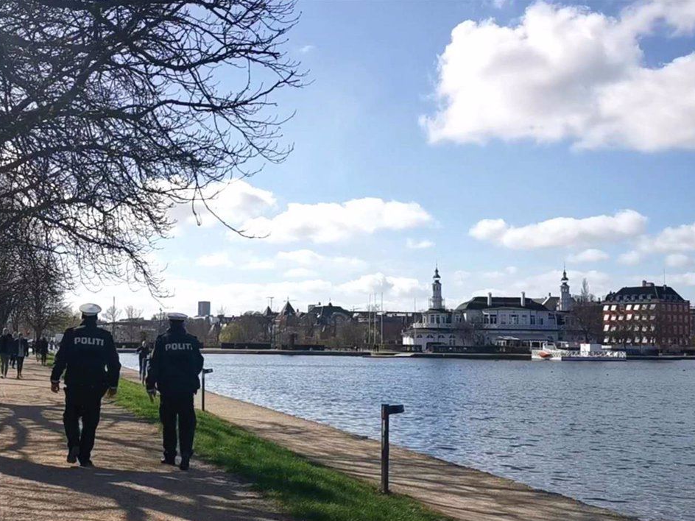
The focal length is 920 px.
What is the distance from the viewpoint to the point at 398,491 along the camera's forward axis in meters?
14.8

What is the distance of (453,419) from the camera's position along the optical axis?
3466 cm

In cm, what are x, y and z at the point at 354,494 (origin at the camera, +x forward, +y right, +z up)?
(1193, 9, -303)

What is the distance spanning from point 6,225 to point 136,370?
180ft

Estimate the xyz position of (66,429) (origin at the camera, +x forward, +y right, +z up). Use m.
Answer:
(11.52, -3.54, -2.13)

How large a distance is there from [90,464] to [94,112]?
4413 mm

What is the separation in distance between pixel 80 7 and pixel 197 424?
10877 mm

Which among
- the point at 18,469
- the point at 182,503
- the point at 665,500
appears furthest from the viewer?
the point at 665,500

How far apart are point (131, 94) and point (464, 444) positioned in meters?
17.0

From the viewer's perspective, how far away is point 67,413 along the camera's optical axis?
11.4 m

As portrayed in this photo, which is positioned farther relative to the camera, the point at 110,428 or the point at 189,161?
the point at 110,428

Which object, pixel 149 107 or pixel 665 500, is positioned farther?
pixel 665 500

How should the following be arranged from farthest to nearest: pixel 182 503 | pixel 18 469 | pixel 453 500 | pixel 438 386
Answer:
1. pixel 438 386
2. pixel 453 500
3. pixel 18 469
4. pixel 182 503

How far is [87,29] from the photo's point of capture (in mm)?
10679

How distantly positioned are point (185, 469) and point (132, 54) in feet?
17.4

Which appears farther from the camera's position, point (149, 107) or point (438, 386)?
point (438, 386)

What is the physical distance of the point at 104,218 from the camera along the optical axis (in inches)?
585

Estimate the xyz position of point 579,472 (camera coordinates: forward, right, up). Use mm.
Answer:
(22025, 5463, -5018)

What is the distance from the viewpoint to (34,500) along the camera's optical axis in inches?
364

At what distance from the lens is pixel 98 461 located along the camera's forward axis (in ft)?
39.8

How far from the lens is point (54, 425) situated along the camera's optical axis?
17.2 meters

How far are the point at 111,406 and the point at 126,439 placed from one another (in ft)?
25.4

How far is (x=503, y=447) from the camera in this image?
26285mm
